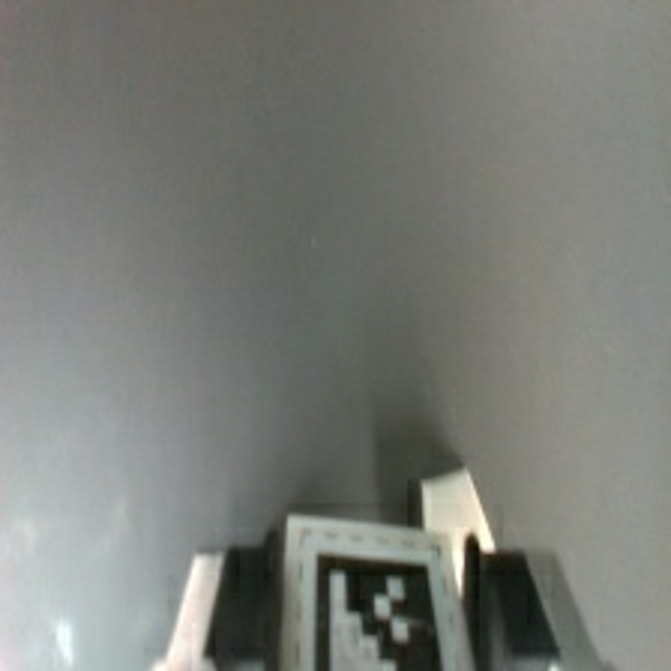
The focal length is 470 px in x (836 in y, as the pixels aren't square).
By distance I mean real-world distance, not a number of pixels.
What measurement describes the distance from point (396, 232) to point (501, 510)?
9.0 cm

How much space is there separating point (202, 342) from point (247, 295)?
0.067ft

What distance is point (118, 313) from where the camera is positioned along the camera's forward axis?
17.4cm

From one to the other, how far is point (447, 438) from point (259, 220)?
0.307 feet

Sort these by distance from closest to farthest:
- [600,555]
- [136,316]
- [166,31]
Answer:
[166,31]
[136,316]
[600,555]

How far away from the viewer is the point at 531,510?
212 millimetres

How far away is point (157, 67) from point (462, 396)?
0.438 ft

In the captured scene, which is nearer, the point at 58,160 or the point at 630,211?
the point at 58,160

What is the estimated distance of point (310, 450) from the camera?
0.640 ft

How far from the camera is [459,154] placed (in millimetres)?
171

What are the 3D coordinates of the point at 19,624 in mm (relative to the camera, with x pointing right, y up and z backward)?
(-137, -71, -202)

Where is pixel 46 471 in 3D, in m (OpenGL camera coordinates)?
(-0.116, -0.031, -0.187)

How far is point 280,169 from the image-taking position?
16.7 cm

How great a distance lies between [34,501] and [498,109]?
0.198 metres

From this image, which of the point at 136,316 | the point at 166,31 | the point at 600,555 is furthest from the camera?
the point at 600,555

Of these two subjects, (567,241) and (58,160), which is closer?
(58,160)

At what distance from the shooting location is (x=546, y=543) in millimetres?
217

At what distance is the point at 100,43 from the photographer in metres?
0.152

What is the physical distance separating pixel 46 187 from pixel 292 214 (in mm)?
83

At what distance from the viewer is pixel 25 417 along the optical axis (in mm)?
181

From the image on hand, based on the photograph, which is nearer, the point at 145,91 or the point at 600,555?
the point at 145,91

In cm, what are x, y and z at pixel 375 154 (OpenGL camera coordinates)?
(1.3, 3.5, -16.8)

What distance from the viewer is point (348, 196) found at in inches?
6.73
